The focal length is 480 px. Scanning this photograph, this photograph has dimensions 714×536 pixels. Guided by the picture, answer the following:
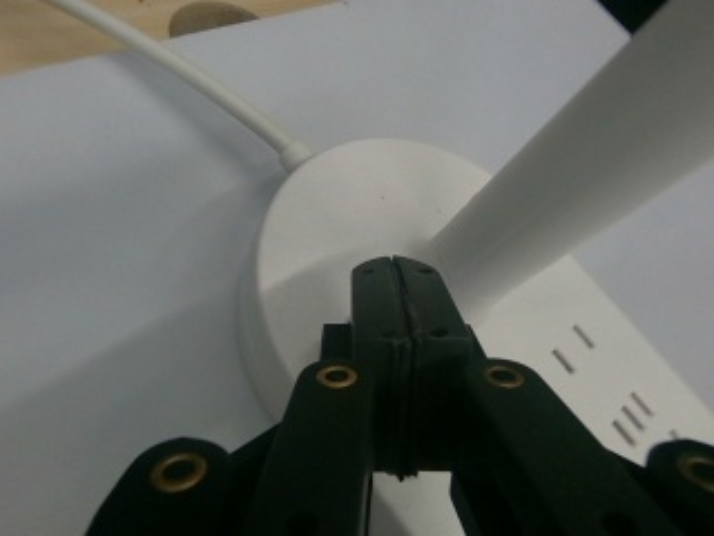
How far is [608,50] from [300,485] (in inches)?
13.10

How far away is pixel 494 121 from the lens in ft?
0.735

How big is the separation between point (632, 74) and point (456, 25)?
202 millimetres

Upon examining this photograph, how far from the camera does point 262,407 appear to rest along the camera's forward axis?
0.424 ft

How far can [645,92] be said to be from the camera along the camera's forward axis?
0.069 meters

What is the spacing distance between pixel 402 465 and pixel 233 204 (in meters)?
0.102

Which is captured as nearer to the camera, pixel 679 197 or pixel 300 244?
pixel 300 244

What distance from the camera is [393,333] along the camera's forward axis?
7.8 cm

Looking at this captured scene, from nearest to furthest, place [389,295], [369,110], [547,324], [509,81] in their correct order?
[389,295] < [547,324] < [369,110] < [509,81]

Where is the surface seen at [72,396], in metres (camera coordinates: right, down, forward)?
(-0.069, 0.031, 0.114)

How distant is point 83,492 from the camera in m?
0.107

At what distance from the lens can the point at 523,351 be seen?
13.1cm

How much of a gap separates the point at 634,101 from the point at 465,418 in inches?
2.06

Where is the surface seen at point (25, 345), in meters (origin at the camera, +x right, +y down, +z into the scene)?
(-0.081, 0.019, 0.115)

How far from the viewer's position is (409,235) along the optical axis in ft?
0.441

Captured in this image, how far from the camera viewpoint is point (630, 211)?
0.086 metres

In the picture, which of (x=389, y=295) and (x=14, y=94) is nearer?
(x=389, y=295)
